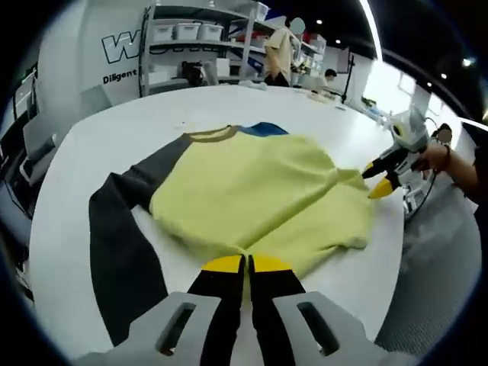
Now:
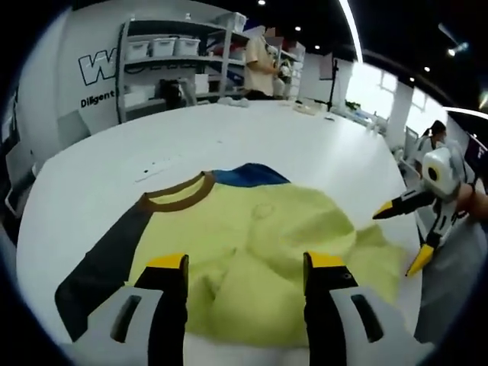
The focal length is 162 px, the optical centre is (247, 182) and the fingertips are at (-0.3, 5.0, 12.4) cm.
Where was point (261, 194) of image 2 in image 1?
[270, 140]
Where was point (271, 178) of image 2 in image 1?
[277, 132]
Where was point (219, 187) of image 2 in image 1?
[240, 134]
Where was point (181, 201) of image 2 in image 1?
[213, 138]
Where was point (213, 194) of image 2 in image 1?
[235, 137]
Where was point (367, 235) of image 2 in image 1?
[348, 176]
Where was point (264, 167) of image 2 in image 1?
[273, 125]
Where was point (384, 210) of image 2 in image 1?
[367, 170]
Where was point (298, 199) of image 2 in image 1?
[295, 142]
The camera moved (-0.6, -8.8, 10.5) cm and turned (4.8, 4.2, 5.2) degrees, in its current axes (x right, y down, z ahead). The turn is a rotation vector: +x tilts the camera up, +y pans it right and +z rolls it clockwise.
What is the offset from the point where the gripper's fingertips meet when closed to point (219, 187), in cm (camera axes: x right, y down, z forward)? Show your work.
Same point in image 1: (240, 134)
Lens distortion: too large to triangulate
Estimated depth ≈ 27.1 cm
Right of the camera = (x - centre x) * depth / focal length = (219 - 247) * 27.1 / 162 = -4.7 cm
Down from the camera = (y - centre y) * depth / focal length = (187 - 182) * 27.1 / 162 = 0.8 cm
Offset = (right, down, depth) - fingertips = (-4.7, 0.8, 27.1) - (-0.3, 5.0, 12.4) = (-4.4, -4.2, 14.7) cm
Between the fingers? no
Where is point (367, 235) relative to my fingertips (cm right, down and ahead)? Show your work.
Same point in image 1: (348, 176)
Lens distortion: too large to triangulate
Estimated depth ≈ 20.0 cm
Right of the camera ≈ 19.5 cm
Down from the camera ≈ 8.6 cm
Offset = (right, down, depth) - fingertips = (19.5, 8.6, 20.0) - (-0.3, 5.0, 12.4) = (19.8, 3.6, 7.6) cm
Between the fingers? no
